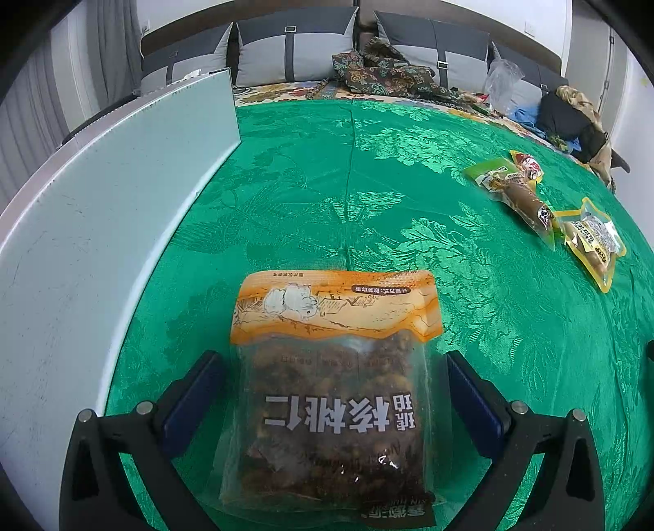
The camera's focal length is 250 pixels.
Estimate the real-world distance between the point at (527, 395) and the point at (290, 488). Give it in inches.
5 inches
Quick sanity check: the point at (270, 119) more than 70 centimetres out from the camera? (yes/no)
no
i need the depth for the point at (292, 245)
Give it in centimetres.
Estimated at 15 centimetres.
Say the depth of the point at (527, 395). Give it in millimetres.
Looks like 94 millimetres.
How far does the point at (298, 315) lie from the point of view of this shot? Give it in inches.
Estimated at 4 inches.
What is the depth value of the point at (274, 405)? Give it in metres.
About 0.08 metres from the camera.
